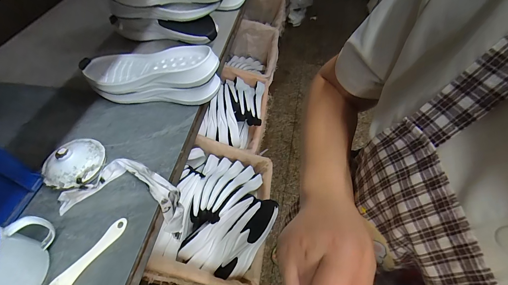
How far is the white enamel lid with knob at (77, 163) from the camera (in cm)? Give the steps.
Endpoints: (41, 174), (105, 149)
Real size: about 11.7 cm
Size in pixels = sqrt((105 - 41)^2 + (174 - 149)^2) = 69 px
Focal length: about 250 px
Distance from the camera = focal length * real size / size in pixels = 250 * 11.7 / 69 = 42.4 cm
